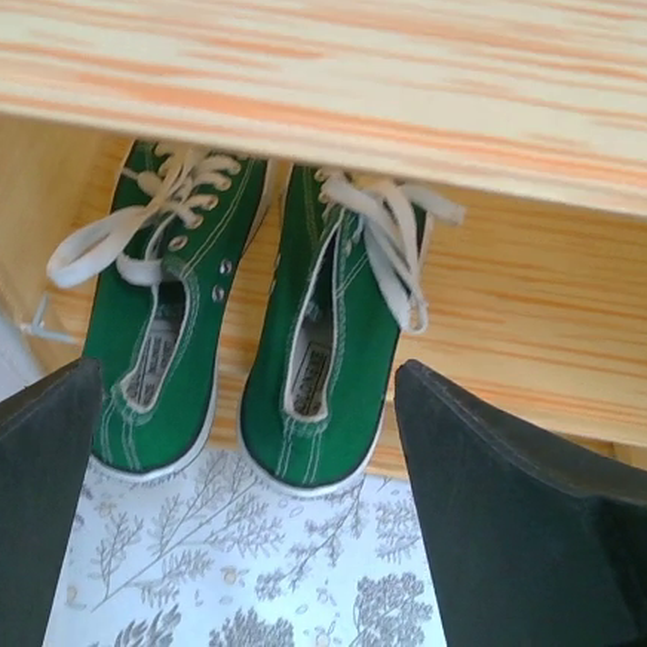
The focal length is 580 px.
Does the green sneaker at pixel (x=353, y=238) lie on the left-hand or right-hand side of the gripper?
Right.
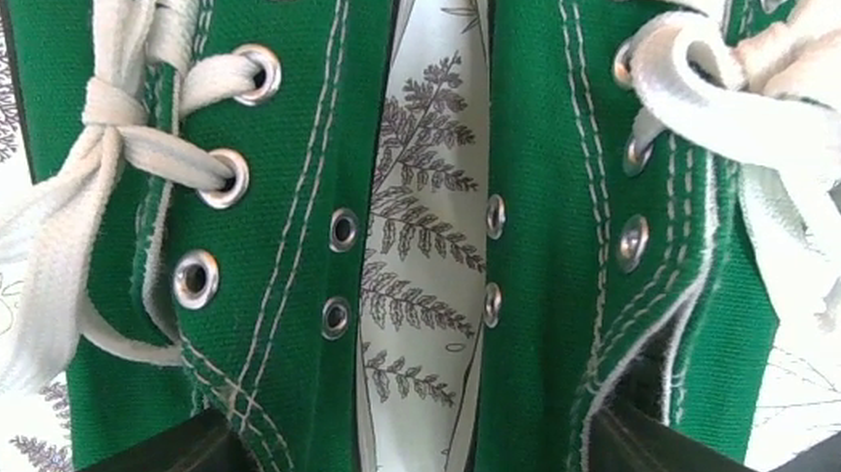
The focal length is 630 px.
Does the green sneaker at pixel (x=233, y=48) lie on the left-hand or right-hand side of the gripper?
Left.
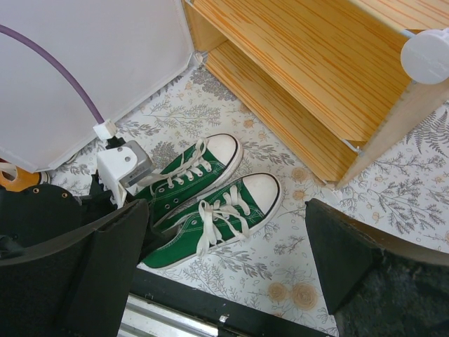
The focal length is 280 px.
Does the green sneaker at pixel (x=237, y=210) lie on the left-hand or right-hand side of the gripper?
Right.
